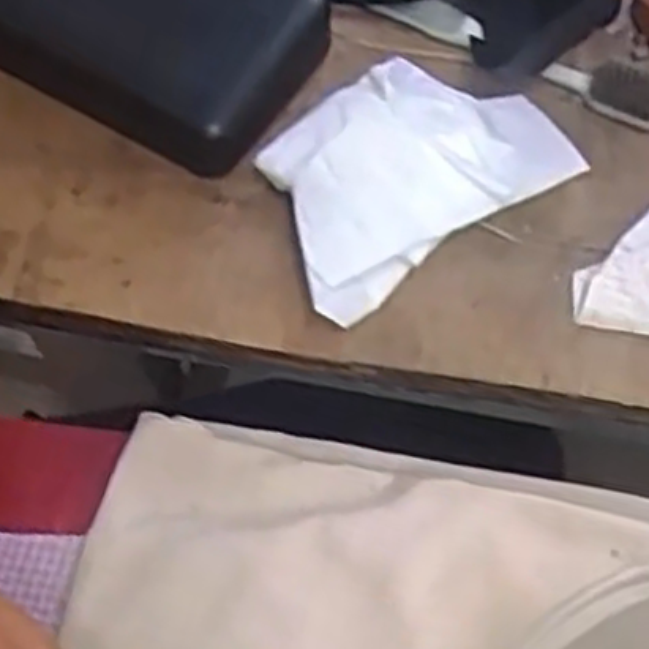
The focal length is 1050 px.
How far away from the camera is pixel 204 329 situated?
0.32 meters

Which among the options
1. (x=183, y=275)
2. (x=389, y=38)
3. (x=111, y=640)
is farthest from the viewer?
(x=389, y=38)

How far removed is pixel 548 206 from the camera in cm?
33.7

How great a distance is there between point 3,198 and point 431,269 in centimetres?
14.1

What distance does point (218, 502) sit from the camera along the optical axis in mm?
320

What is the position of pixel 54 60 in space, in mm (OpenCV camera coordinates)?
(-89, -87, 347)

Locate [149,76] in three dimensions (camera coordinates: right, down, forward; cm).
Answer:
(-5.6, -7.9, 33.9)

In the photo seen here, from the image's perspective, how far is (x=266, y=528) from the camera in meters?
0.31

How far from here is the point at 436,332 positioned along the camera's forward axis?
316 mm

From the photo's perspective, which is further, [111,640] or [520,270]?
[520,270]

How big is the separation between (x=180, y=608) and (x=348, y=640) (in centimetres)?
4.8

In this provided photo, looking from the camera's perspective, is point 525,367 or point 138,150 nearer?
point 525,367

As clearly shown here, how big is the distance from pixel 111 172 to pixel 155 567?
129 mm

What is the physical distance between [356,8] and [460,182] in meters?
0.09

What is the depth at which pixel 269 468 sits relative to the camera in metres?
0.33

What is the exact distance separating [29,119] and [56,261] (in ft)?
0.21

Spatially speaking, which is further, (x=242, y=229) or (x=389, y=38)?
(x=389, y=38)

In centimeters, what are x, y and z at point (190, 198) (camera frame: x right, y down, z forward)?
(-4.3, -4.1, 34.0)

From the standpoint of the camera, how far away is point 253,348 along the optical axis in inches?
12.40

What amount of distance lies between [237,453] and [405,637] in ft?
0.25

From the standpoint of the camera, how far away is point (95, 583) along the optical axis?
0.991 feet

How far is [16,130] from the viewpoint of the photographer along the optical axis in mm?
360

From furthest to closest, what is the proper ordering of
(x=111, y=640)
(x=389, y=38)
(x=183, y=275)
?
(x=389, y=38) → (x=183, y=275) → (x=111, y=640)
